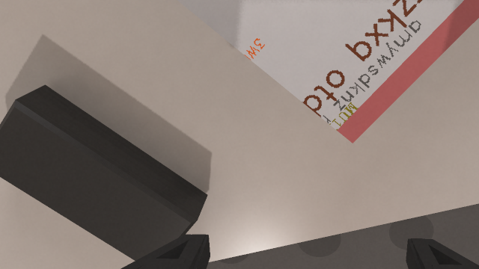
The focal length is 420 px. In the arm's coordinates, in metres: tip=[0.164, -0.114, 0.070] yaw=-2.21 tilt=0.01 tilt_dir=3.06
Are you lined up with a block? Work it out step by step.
Block: at (91, 174)
Where the gripper would land: (307, 163)
Gap right in the picture ~ -0.059 m
Gap up in the picture ~ 0.004 m
Picture right, in the arm's axes = (cos(yaw), sin(yaw)) = (cos(-2.21), sin(-2.21)) = (-0.597, -0.803)
Picture up, in the arm's axes = (-sin(yaw), cos(yaw)) = (0.803, -0.597)
Move = gap right * picture right + gap up * picture up = -0.059 * (-0.597, -0.803) + 0.004 * (0.803, -0.597) = (0.038, 0.045) m
Target = tip + move = (0.164, -0.114) + (0.038, 0.045) = (0.202, -0.069) m
Distance to move = sqrt(0.038**2 + 0.045**2) = 0.059 m
Lined up (within 0.02 m)? 0.059 >= 0.02, so no
